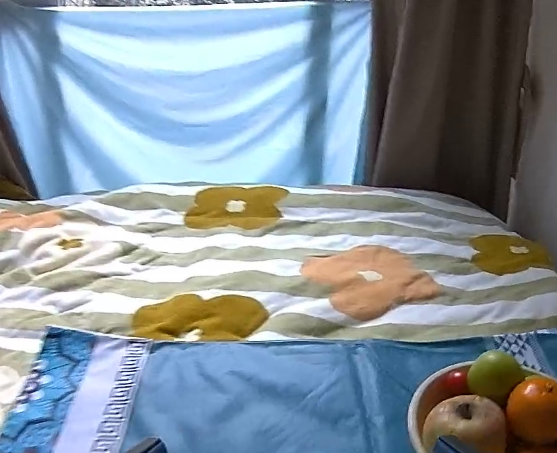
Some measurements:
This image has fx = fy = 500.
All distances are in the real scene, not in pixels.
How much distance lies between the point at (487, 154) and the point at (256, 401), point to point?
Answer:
~1.433 metres
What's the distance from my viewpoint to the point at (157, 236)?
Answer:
~1.253 metres
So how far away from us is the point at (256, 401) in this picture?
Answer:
~0.466 metres
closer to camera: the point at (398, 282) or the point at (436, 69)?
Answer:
the point at (398, 282)
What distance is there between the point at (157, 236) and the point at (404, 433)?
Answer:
~0.945 metres
